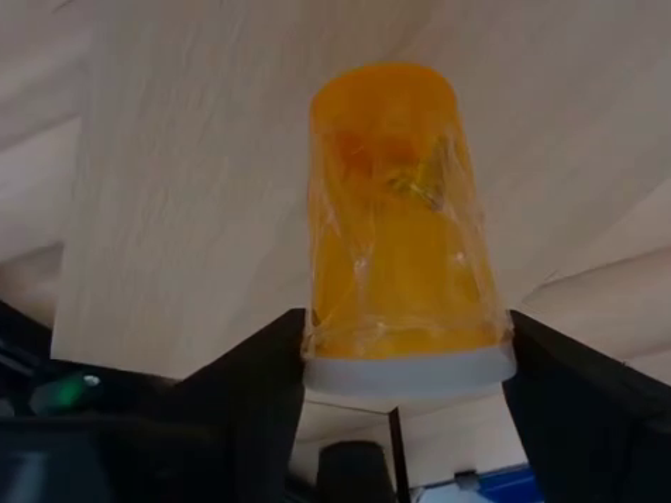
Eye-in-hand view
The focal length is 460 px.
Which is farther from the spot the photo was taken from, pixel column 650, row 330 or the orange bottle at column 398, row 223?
pixel column 650, row 330
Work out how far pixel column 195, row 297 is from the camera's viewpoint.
8.1 inches
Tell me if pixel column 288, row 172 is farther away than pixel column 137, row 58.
yes
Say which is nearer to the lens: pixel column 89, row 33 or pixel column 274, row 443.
pixel column 274, row 443
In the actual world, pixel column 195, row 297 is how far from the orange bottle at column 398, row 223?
5.6 inches
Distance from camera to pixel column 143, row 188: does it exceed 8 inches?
no
